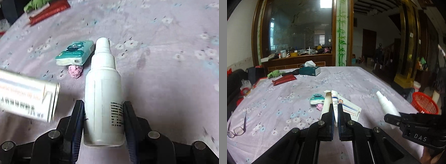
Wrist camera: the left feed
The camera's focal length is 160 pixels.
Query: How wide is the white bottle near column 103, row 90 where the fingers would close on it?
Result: 1.1 in
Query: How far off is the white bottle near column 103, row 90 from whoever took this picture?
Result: 4.3 in
